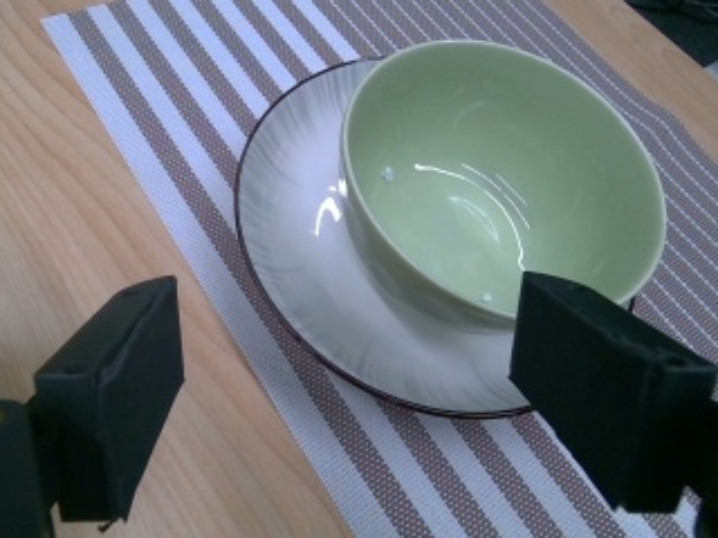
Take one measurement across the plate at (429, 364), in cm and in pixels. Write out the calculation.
Physical size ≈ 15.5 cm
Opposite edges: (280, 98), (437, 413)
Size in the image = √((437 − 280)² + (413 − 98)²) = 352 px
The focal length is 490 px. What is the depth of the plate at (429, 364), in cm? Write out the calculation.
Distance = focal length × physical size / size in the image = 490 × 15.5 / 352 = 21.6 cm
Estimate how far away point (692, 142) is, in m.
0.306
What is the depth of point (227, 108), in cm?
26.3
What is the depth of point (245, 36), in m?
0.287
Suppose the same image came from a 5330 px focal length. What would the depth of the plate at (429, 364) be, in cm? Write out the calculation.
Distance = focal length × physical size / size in the image = 5330 × 15.5 / 352 = 234.7 cm
